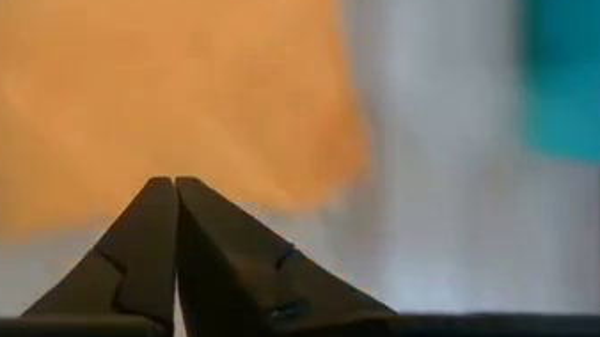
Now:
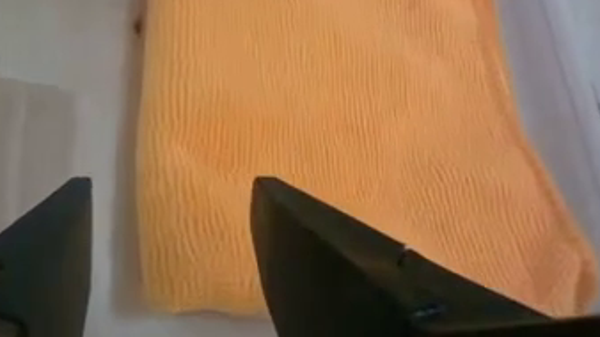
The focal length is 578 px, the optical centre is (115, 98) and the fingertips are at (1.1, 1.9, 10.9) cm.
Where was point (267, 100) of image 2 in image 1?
[111, 15]
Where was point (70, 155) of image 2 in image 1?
out of view
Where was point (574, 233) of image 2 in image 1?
[359, 122]
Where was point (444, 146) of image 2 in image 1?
[269, 44]
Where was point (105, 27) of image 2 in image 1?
out of view
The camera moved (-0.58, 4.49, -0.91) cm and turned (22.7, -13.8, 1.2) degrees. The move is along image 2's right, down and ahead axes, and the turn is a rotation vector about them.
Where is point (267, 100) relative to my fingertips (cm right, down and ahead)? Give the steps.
Same point in image 1: (111, 15)
Lens distortion: small
Without the rotation = (111, 15) rotated by (-22.7, 13.8, -1.2) degrees = (257, 248)
Shift in y = 248 − 100 = 148 px
Pixels from centre = 248 − 98 = 150 px
Depth = (focal length × move down − pixels from centre × move ahead) / shift = (578 × 4.49 − 150 × (-0.91)) / 148 = (2595.22 − (-136.5)) / 148 = 2731.72 / 148 = 18.5 cm
Right of the camera = (x − centre x) × depth / focal length = (267 − 115) × 18.5 / 578 = 4.9 cm
Down from the camera = (y − centre y) × depth / focal length = (100 − 98) × 18.5 / 578 = 0.1 cm
From the fingertips = (right, down, depth) − fingertips = (4.9, 0.1, 18.5) − (1.1, 1.9, 10.9) = (3.8, -1.8, 7.6) cm
Between the fingers? no
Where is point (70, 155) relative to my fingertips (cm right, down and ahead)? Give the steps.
Same point in image 1: out of view, so can't triangulate
Estimated depth ≈ 15.7 cm
Right of the camera = (x − centre x) × depth / focal length = (70 − 115) × 15.7 / 578 = -1.2 cm
Down from the camera = (y − centre y) × depth / focal length = (155 − 98) × 15.7 / 578 = 1.5 cm
From the fingertips = (right, down, depth) − fingertips = (-1.2, 1.5, 15.7) − (1.1, 1.9, 10.9) = (-2.3, -0.4, 4.8) cm
Between the fingers? no
